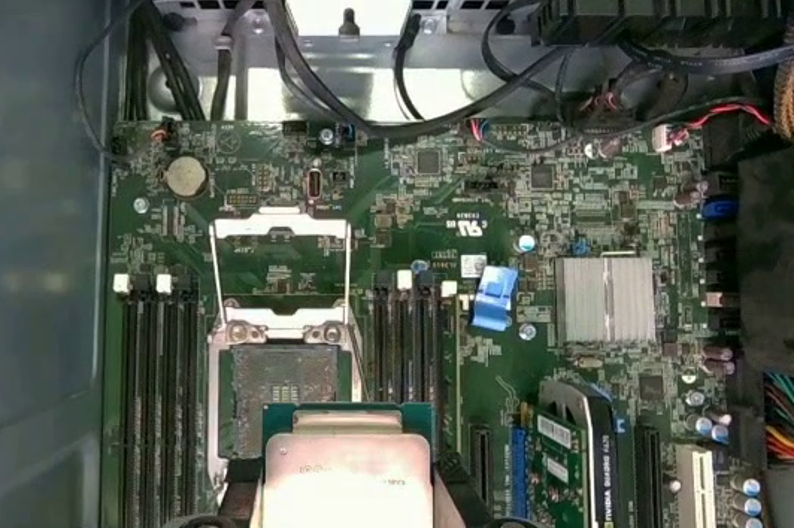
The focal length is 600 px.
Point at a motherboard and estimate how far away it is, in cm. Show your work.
Pixel: (520, 291)
Edges: (105, 339), (718, 363)
Span in pixels = sqrt((718 - 105)**2 + (363 - 339)**2) = 613 px
Physical span ~ 30.3 cm
Distance = focal length * physical span / span in pixels = 600 * 30.3 / 613 = 29.7 cm
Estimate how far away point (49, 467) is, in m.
0.244
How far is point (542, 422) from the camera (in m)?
0.259
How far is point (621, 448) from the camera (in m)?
0.287
